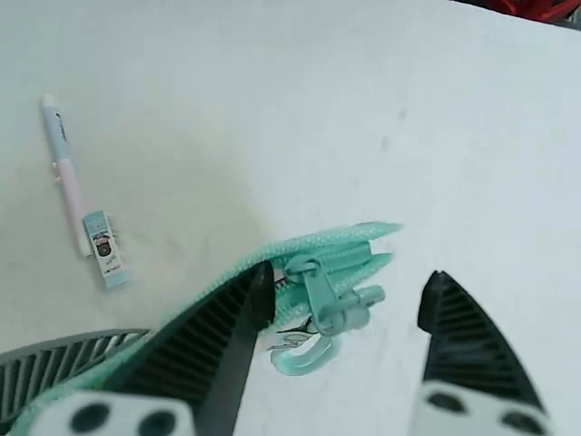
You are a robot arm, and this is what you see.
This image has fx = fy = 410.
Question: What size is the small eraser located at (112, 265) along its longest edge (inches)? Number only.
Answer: 2.2

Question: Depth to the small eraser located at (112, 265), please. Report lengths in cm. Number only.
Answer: 30.7

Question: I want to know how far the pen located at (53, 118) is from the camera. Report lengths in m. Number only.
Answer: 0.321

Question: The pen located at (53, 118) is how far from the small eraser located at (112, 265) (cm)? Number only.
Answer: 12.6

